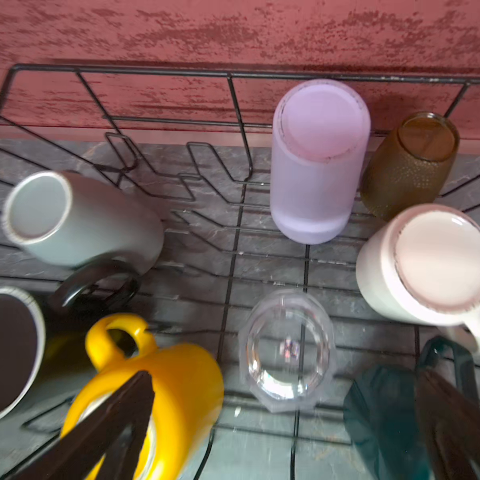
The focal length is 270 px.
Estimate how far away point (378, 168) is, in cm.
23.2
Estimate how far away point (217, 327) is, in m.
0.282
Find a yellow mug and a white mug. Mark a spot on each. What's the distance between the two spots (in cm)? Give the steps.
Yellow mug: pixel (187, 384), depth ≈ 19.2 cm
White mug: pixel (427, 267), depth ≈ 18.6 cm
Offset across the image ≈ 18.5 cm
Depth offset = 19.2 - 18.6 = 0.6 cm
Distance = sqrt(offset across the image^2 + depth offset^2) = sqrt(18.5^2 + 0.6^2) = 18.5 cm
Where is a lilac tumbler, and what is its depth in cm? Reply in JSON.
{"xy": [321, 129], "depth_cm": 15.9}
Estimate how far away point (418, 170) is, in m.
0.211
